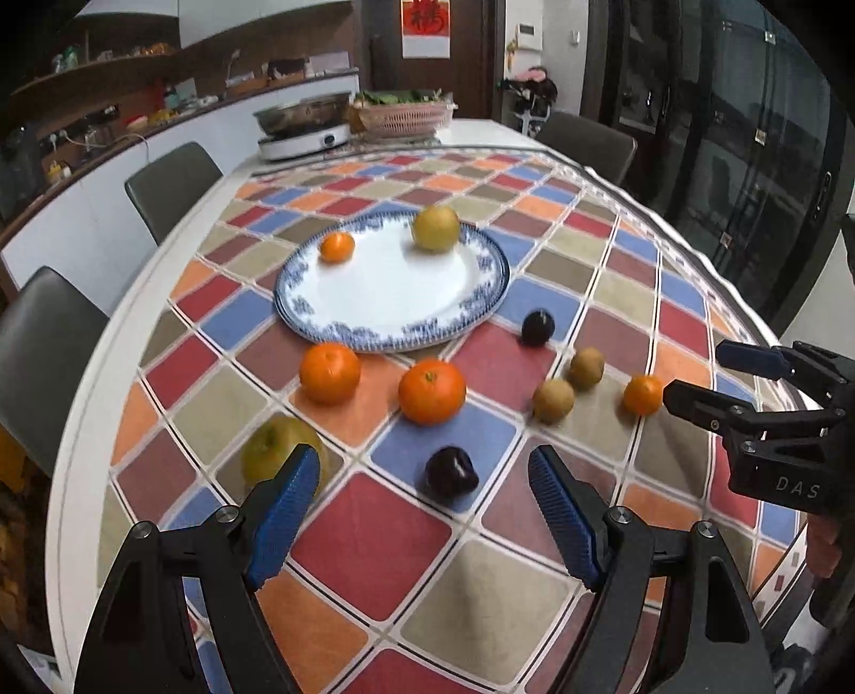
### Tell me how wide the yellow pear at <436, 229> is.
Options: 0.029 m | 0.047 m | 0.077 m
0.047 m

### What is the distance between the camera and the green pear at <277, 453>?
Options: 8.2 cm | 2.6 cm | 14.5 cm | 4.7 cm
14.5 cm

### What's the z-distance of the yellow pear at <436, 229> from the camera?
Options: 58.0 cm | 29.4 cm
29.4 cm

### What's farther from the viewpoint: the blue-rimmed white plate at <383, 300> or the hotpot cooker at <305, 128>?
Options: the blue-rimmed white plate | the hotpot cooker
the hotpot cooker

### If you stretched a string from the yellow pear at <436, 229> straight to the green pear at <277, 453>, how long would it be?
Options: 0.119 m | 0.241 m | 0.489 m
0.241 m

